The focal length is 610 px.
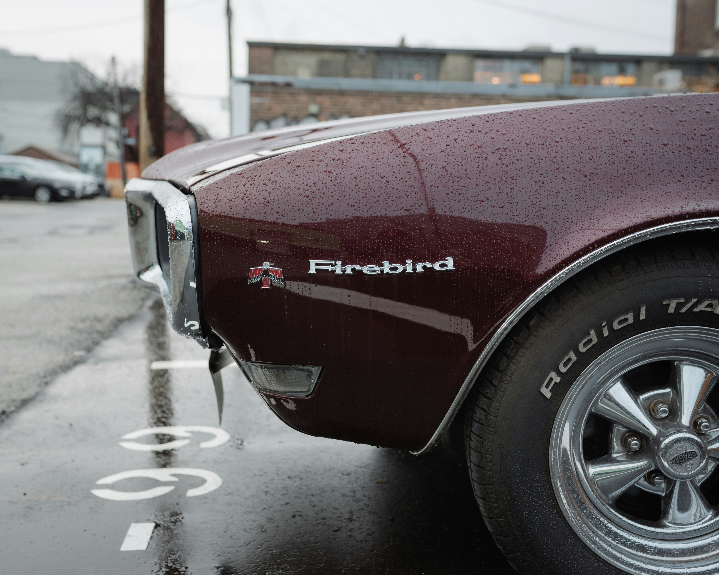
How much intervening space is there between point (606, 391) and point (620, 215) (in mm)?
457

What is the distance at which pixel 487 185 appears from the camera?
1.44 m

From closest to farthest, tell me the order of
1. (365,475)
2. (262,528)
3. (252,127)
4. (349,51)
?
(262,528) → (365,475) → (252,127) → (349,51)

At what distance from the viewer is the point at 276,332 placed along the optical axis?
1.50 metres

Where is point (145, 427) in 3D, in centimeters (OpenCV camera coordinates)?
(-102, 67, 291)

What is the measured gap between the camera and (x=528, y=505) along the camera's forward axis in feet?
5.00

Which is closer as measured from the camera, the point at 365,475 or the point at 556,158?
the point at 556,158

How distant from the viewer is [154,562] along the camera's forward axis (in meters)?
1.87

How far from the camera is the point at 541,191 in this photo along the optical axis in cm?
144

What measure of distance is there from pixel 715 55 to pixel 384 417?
30369 mm

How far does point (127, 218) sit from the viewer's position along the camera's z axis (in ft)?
7.63

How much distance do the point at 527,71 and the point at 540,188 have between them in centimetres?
3222

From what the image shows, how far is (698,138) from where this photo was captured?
4.86ft

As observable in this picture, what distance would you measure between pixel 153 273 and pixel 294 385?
94 cm

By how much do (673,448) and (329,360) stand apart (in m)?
0.92

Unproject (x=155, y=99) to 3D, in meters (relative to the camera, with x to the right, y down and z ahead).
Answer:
(-2.55, -2.34, 7.61)

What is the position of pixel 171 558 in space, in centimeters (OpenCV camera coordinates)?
(-58, 84, 189)

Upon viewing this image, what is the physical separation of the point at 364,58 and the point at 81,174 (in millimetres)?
13146

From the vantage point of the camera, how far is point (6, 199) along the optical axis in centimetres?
2314

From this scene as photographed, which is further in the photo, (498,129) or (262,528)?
(262,528)

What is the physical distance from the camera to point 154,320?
200 inches

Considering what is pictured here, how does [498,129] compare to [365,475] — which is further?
[365,475]

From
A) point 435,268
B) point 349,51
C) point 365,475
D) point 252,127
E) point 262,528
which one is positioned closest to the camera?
point 435,268
